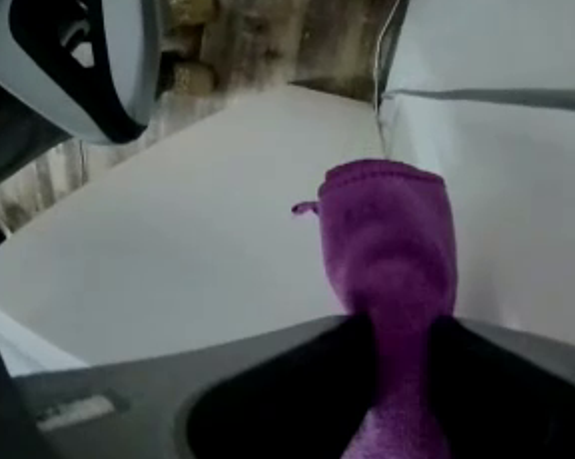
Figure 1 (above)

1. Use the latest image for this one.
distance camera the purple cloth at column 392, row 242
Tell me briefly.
Close to 10.8cm.
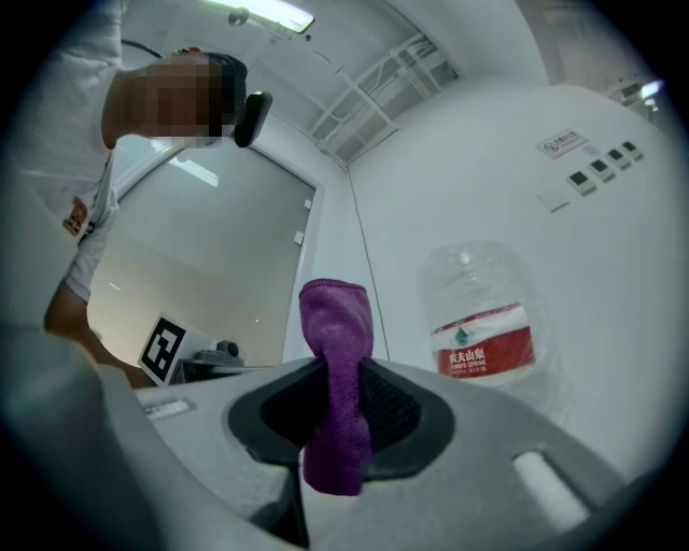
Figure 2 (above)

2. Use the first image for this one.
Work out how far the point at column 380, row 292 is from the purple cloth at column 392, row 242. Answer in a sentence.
My estimate is 1.9cm.
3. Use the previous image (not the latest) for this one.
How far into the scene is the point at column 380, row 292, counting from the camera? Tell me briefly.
10.6cm from the camera.
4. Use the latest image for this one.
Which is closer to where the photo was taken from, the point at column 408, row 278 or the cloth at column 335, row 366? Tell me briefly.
The cloth at column 335, row 366, I think.
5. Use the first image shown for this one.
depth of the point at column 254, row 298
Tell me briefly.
Estimated at 19.5cm.
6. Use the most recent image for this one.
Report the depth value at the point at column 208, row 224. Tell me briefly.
Somewhere near 55.0cm.
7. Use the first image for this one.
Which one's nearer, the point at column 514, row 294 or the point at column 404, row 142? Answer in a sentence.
It's the point at column 514, row 294.
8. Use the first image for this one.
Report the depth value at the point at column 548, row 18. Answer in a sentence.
The point at column 548, row 18 sits about 9.3cm away.
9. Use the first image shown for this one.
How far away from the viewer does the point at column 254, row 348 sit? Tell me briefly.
8.0cm.
